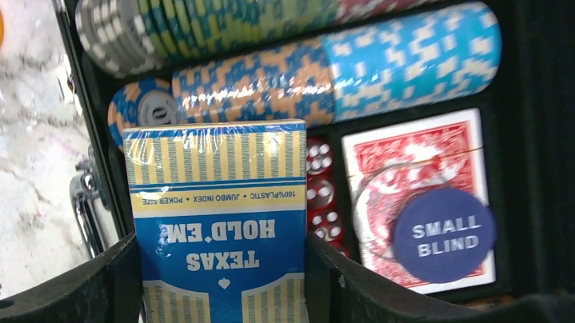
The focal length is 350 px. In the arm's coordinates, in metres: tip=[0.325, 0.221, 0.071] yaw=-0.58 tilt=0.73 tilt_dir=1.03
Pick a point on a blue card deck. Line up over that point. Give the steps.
Blue card deck: at (217, 232)
Where the gripper would land: (226, 237)
Error right in the picture ≈ -0.001 m
Error up in the picture ≈ 0.007 m
Picture right, in the arm's axes = (cos(yaw), sin(yaw)) = (cos(-0.58), sin(-0.58)) = (0.836, -0.548)
Picture up, in the arm's axes = (-sin(yaw), cos(yaw)) = (0.548, 0.836)
Move = error right × picture right + error up × picture up = -0.001 × (0.836, -0.548) + 0.007 × (0.548, 0.836) = (0.003, 0.006) m
Target = tip + move = (0.325, 0.221) + (0.003, 0.006) = (0.328, 0.227) m
Distance to move = √(0.003² + 0.006²) = 0.007 m
Already lined up (within 0.02 m)? 0.007 < 0.02, so yes
